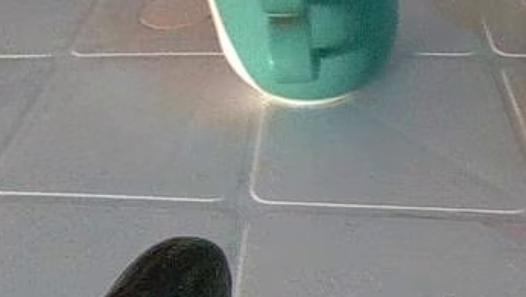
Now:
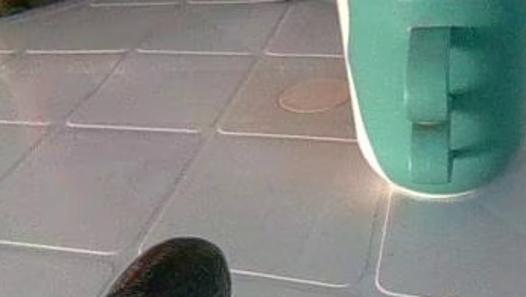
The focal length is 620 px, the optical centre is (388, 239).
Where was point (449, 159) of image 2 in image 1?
[313, 56]
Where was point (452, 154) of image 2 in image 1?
[317, 53]
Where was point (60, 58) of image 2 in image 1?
out of view
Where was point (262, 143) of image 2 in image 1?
[122, 63]
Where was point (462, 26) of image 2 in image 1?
out of view
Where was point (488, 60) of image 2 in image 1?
out of view
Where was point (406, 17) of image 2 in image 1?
out of view
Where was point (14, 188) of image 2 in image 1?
out of view
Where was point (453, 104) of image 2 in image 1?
out of view
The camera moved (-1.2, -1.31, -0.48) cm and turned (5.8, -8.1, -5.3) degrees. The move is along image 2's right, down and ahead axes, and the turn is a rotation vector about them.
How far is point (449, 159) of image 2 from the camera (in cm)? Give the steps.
In image 1: (313, 56)
Lens distortion: small
With the camera's turn undone = (313, 56) rotated by (-5.8, 8.1, 5.3) degrees = (416, 121)
Disparity in y = 121 - 159 = -38 px
Pixels from centre = 121 - 239 = -118 px
Depth = (focal length * move down - pixels from centre * move ahead) / disparity = (620 * (-1.31) - (-118) * (-0.48)) / (-38) = (-812.2 - 56.64) / (-38) = -868.84 / (-38) = 22.9 cm
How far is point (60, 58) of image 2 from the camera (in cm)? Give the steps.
In image 1: out of view, so can't triangulate
Depth by eye: about 46.4 cm
